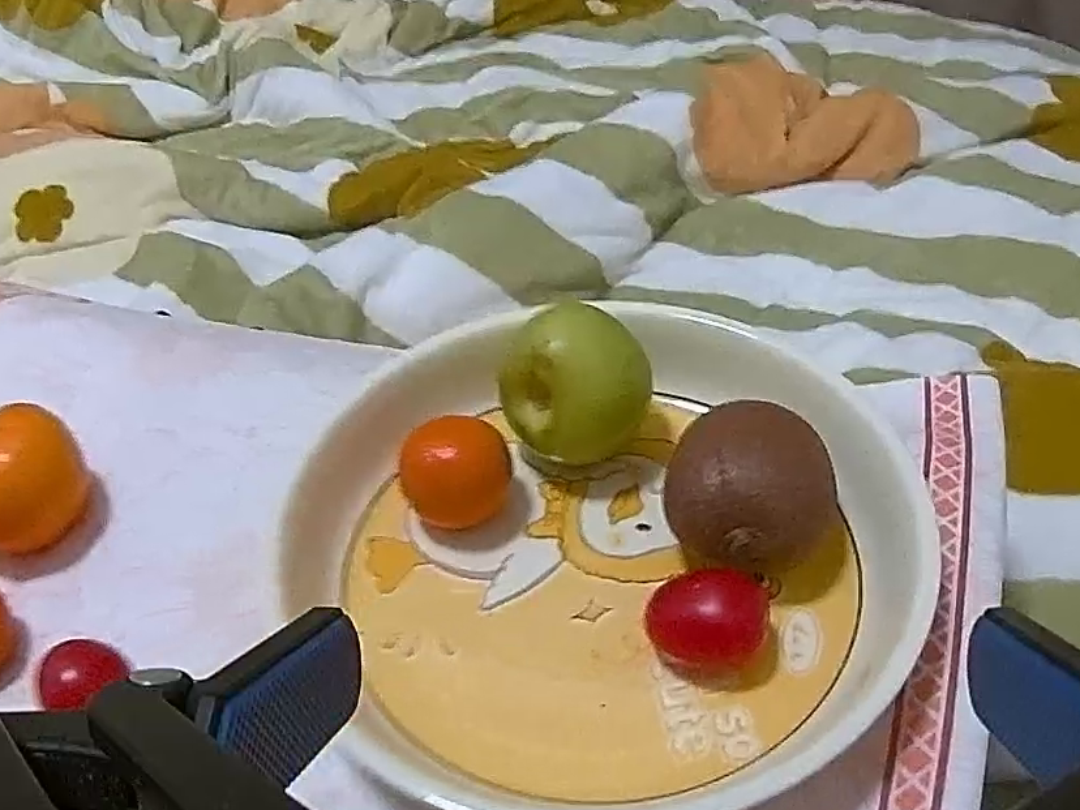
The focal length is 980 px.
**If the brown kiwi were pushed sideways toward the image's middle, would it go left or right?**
left

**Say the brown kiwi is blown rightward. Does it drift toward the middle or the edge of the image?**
the edge

